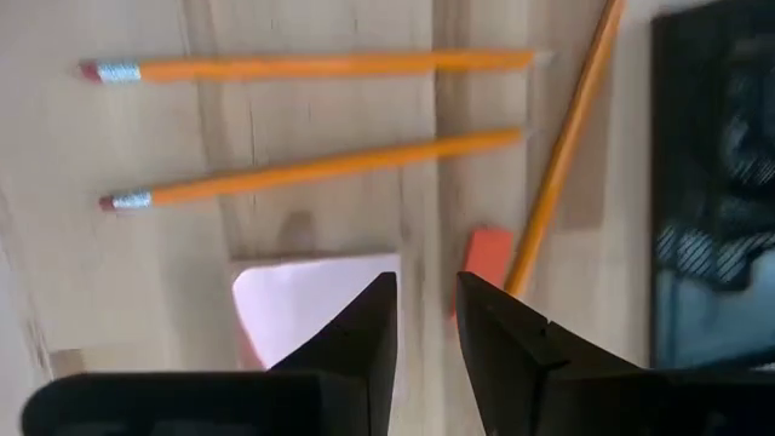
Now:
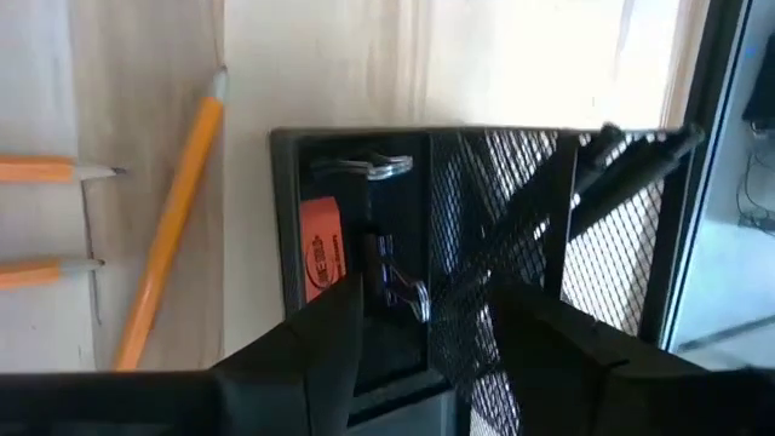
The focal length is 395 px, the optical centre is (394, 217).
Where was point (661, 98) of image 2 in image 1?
out of view
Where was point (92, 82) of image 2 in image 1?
out of view
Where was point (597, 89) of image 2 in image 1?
out of view
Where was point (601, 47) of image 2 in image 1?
out of view
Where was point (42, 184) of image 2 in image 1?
[505, 72]
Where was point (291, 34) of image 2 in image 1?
out of view
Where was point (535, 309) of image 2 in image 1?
on the gripper
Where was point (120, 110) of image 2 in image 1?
[553, 10]
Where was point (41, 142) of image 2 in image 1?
[507, 39]
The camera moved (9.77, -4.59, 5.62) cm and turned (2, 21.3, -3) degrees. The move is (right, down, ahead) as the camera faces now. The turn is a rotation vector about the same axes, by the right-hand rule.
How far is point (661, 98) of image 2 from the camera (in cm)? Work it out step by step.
Match in image 1: out of view, so can't triangulate
Depth by eye: about 28.8 cm
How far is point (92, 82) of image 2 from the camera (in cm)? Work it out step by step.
Match in image 1: out of view, so can't triangulate
Depth by eye: about 12.5 cm
